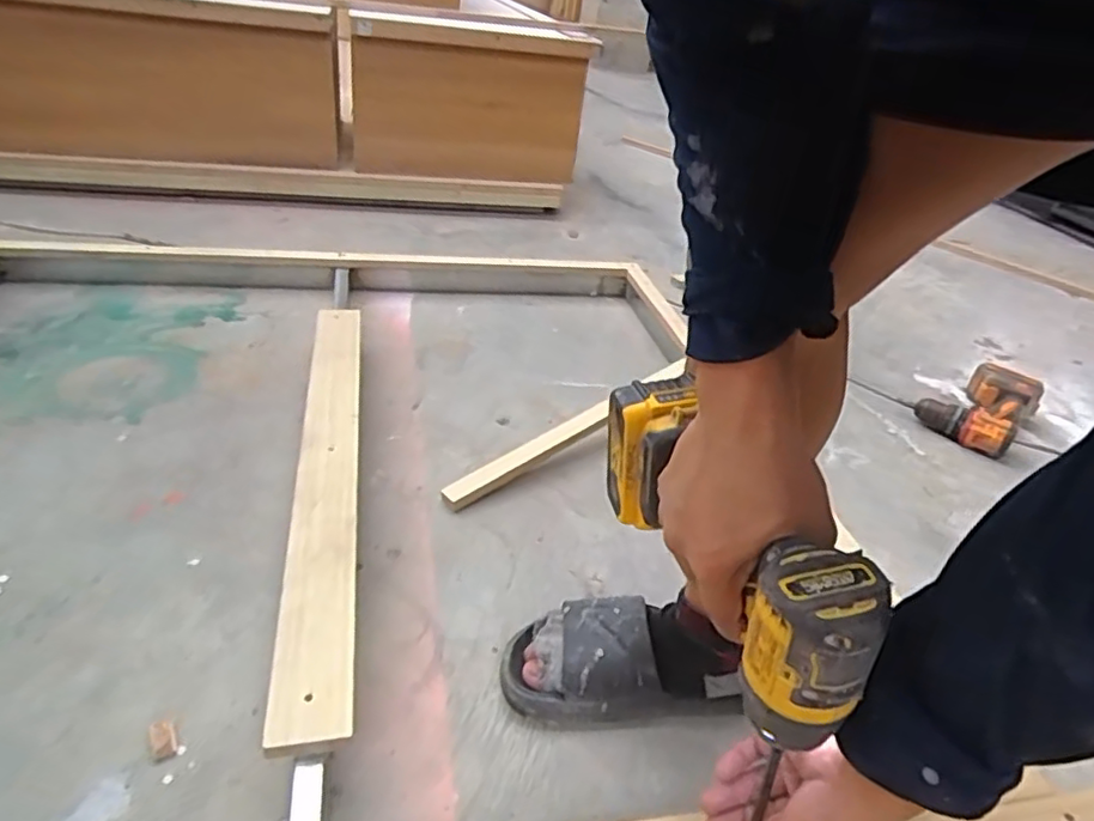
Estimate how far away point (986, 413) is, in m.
1.183
